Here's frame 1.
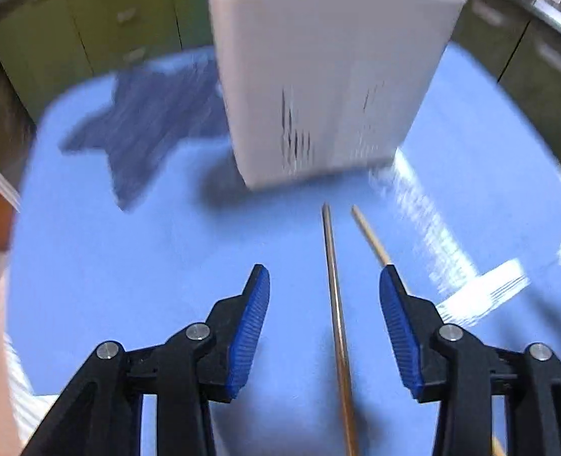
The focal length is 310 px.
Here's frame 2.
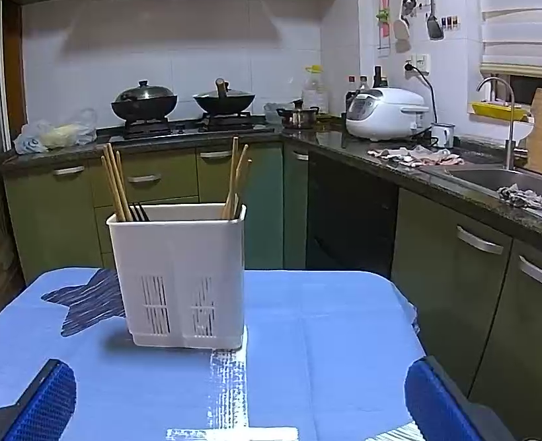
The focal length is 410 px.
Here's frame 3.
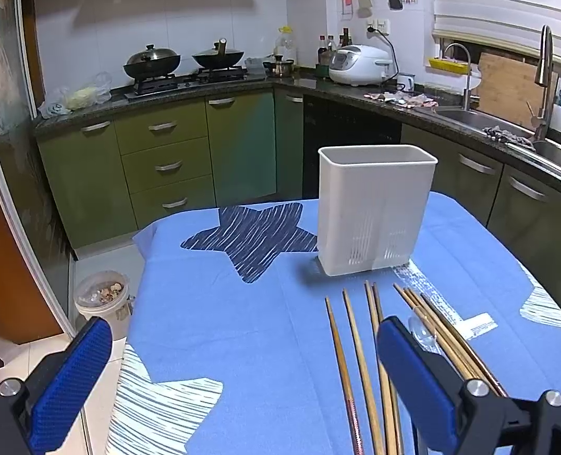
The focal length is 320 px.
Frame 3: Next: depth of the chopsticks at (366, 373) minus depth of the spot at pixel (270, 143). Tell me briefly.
Approximately -1542 millimetres.
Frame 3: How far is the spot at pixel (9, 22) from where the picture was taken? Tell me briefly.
Roughly 832 millimetres.
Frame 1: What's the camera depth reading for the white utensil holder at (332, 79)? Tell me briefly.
Its depth is about 154 millimetres.
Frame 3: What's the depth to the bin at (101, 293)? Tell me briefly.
The bin at (101, 293) sits about 1156 millimetres away.
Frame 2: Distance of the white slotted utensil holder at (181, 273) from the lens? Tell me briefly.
417 millimetres from the camera.
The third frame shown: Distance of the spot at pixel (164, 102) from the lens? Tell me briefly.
That's 1401 millimetres.
